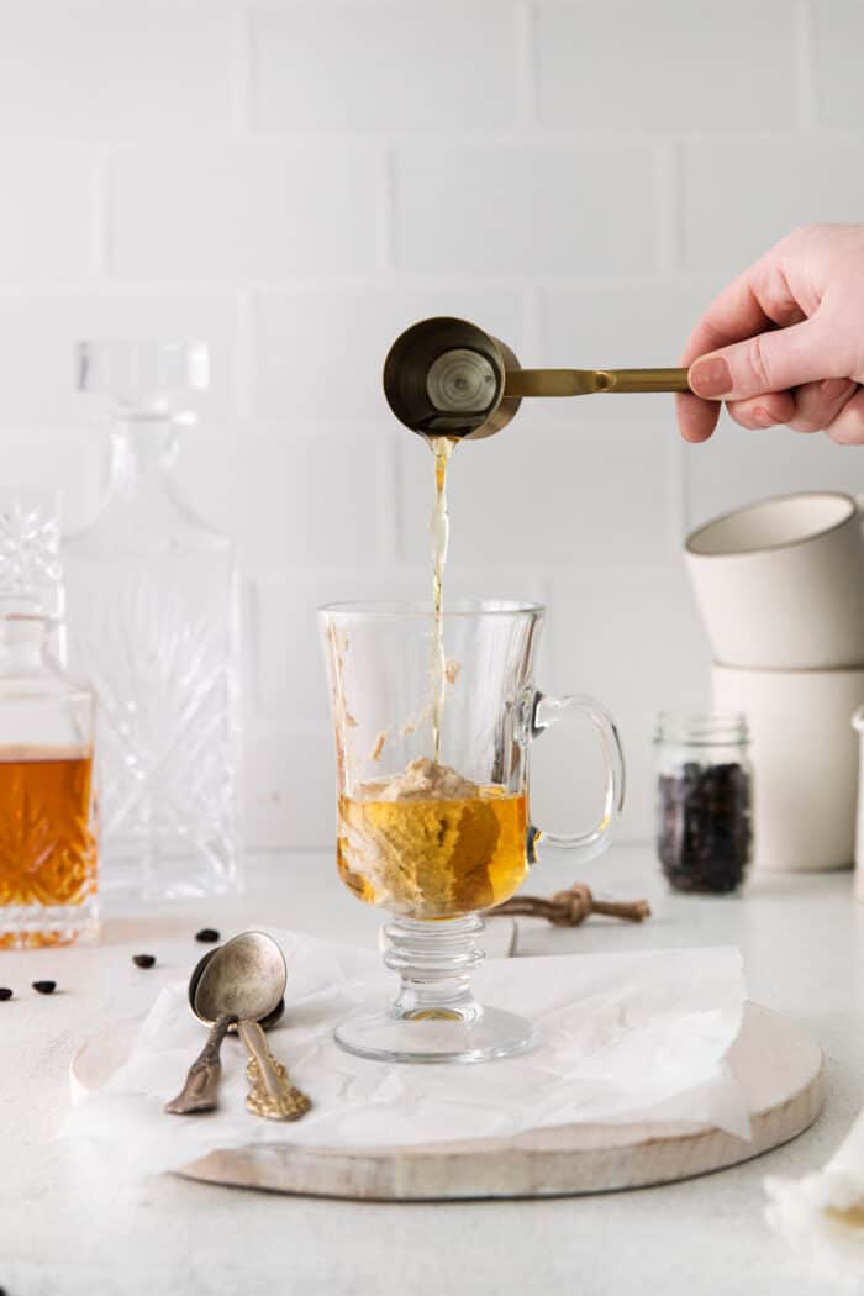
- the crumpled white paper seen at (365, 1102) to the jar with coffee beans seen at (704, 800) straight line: 0.333 metres
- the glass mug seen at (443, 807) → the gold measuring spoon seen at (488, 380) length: 0.171 metres
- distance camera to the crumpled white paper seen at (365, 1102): 0.739 metres
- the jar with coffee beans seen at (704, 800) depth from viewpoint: 1.038 metres
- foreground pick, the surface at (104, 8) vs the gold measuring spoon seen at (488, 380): the gold measuring spoon seen at (488, 380)
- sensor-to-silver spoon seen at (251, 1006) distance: 0.815 metres
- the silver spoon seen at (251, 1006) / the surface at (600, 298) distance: 0.440 metres
